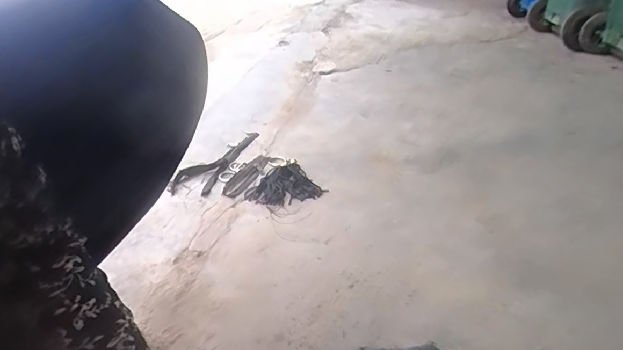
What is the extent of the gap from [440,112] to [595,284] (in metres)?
0.812

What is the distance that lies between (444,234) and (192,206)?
454mm

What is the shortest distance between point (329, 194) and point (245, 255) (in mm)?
237

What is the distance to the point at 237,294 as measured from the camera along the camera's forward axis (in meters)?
0.607

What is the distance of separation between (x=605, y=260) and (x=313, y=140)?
65.4 cm

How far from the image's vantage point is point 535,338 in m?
0.520

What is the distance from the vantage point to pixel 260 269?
65.2cm

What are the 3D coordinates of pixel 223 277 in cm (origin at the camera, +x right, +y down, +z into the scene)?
(-13.3, 15.4, 63.7)

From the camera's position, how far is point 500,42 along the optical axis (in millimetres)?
2243

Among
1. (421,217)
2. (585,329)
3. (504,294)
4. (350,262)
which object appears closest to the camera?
(585,329)

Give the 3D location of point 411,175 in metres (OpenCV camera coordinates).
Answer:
(0.210, 0.002, 0.889)

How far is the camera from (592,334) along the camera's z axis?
522mm

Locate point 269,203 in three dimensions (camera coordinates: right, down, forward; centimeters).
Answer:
(-8.0, 5.4, 80.2)

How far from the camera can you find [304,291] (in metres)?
0.605

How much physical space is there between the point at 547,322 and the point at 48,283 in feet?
1.812

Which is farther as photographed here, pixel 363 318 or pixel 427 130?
pixel 427 130

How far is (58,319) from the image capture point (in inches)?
9.19

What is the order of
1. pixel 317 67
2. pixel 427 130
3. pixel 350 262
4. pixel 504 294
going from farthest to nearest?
1. pixel 317 67
2. pixel 427 130
3. pixel 350 262
4. pixel 504 294

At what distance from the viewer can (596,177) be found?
82.7 centimetres

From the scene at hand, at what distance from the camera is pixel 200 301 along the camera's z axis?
0.596 m

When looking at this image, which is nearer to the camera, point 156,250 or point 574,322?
point 574,322

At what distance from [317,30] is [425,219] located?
5.835 ft

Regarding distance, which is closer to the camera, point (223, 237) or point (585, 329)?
point (585, 329)
